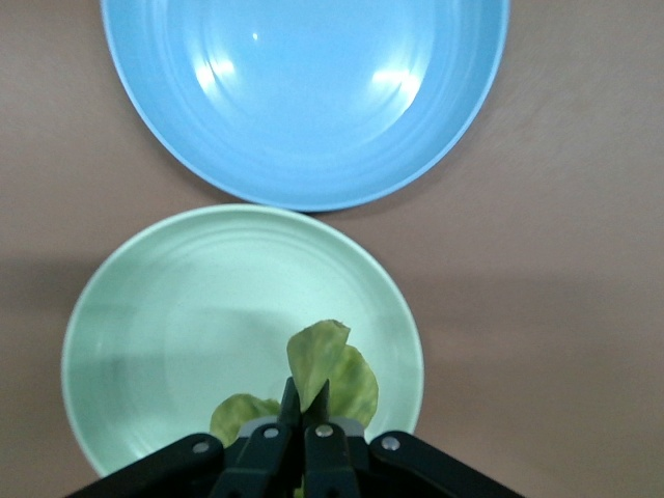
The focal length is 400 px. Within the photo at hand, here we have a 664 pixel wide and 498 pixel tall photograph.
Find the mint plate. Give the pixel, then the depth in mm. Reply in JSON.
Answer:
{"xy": [188, 312], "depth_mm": 231}

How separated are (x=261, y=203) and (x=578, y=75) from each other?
194 mm

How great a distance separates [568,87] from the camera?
22.9 cm

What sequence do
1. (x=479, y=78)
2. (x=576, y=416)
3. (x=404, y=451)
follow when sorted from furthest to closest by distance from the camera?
(x=576, y=416)
(x=479, y=78)
(x=404, y=451)

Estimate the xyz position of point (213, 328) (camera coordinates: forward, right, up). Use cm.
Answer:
(23.4, -7.1, -4.5)

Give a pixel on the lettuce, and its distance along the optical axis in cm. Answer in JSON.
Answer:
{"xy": [330, 379], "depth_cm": 15.2}

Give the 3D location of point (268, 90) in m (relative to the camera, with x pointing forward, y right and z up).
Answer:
(0.217, -0.036, 0.087)

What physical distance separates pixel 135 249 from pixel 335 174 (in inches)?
4.41

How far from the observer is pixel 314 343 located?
0.149 meters

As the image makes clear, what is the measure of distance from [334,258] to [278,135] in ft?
0.243

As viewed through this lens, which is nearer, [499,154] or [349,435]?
[349,435]

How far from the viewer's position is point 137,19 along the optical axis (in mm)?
201

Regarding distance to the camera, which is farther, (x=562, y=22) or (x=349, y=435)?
(x=562, y=22)

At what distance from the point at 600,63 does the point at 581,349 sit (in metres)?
0.172

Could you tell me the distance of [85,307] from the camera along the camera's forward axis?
0.685 feet

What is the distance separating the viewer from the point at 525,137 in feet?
0.761

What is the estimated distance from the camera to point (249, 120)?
0.715ft

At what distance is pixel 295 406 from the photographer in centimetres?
13.4

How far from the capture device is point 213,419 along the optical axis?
16.0 cm
